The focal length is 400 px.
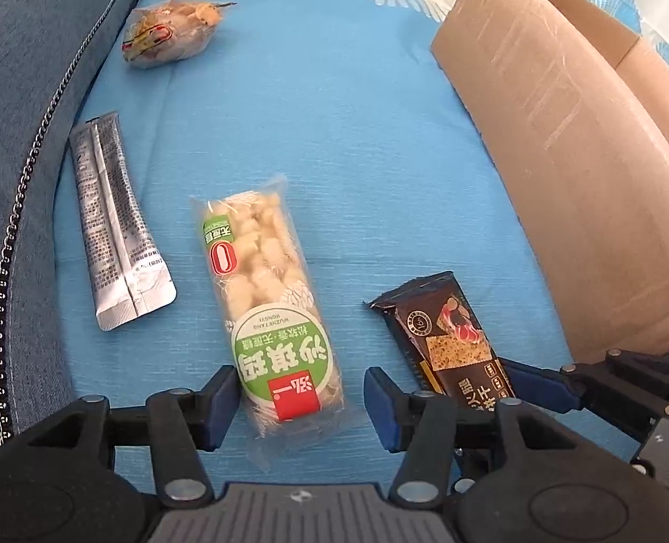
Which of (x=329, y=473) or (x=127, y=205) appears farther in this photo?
(x=127, y=205)

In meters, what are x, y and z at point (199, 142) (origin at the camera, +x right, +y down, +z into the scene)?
(-0.085, -0.083, 0.231)

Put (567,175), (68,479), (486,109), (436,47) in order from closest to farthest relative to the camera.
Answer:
(68,479) < (567,175) < (486,109) < (436,47)

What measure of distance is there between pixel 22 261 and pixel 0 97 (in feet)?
0.260

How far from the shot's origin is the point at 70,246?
17.9 centimetres

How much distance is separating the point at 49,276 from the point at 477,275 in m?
0.245

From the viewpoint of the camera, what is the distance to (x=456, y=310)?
200mm

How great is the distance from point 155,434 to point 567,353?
0.826 ft

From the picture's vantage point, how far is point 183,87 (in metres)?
0.252

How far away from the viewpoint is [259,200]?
0.183 m

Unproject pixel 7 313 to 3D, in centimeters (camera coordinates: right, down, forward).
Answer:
(-13.6, 1.7, 12.2)

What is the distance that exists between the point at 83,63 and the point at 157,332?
0.695 ft

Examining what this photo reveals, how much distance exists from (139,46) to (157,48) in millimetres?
15

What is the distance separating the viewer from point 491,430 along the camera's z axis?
0.088 m

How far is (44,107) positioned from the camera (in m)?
0.165

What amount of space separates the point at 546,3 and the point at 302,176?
21.9cm

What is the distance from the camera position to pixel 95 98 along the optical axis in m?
0.234

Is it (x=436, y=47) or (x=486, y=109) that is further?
(x=436, y=47)

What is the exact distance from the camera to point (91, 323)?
16.3 cm

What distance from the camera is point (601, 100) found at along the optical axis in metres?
0.179

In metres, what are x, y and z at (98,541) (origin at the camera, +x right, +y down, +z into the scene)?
(-0.034, 0.040, 0.040)

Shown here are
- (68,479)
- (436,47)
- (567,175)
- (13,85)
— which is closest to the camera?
(68,479)

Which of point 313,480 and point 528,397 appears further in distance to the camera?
point 528,397
